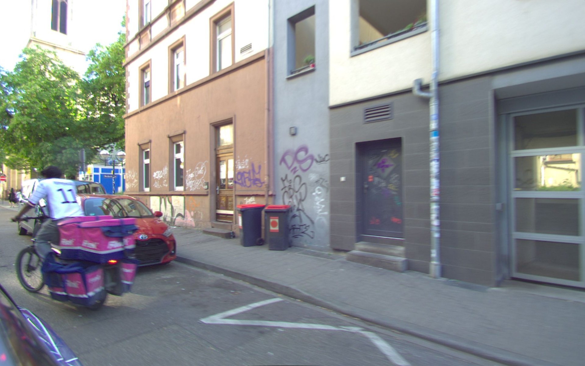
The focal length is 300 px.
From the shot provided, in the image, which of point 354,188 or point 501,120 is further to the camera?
point 354,188

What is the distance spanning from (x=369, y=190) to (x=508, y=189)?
245cm

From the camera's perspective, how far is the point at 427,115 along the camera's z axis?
216 inches

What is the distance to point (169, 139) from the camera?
477 inches

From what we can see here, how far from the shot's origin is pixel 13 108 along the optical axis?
773 inches

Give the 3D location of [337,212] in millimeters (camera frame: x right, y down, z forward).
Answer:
(1096, 665, 6760)

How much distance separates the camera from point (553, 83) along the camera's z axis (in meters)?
4.85

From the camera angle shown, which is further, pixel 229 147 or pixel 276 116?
pixel 229 147

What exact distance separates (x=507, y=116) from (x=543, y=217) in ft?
5.82

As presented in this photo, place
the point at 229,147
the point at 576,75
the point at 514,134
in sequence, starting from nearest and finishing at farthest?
1. the point at 576,75
2. the point at 514,134
3. the point at 229,147

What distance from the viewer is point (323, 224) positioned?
7099 mm

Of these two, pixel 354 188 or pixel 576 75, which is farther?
pixel 354 188

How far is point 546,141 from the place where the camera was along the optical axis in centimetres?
506

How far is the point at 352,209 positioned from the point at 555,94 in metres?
3.88

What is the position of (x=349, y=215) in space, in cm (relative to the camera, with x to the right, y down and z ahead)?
(132, 71, 657)

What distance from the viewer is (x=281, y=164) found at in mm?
8060

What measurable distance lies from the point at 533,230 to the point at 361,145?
11.0 ft

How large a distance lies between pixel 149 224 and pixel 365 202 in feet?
14.6

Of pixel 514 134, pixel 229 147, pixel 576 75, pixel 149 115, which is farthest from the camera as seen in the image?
pixel 149 115

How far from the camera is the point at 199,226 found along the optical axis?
1048cm

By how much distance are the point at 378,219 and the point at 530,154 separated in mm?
2799

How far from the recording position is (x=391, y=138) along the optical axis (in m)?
6.23

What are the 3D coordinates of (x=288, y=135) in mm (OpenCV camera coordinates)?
(25, -1169, 7878)
